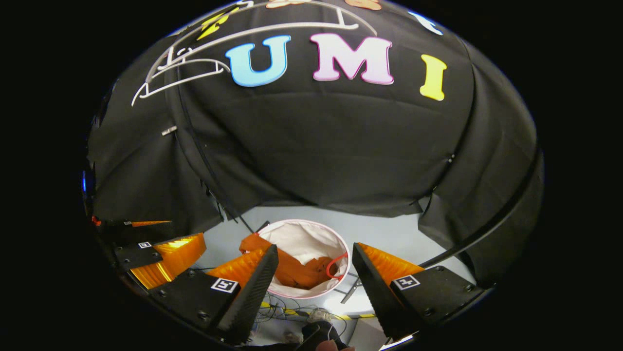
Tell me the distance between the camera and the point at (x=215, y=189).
107 centimeters
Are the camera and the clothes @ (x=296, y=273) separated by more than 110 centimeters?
nope
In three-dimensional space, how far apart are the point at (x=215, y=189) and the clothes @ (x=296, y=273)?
95 centimeters
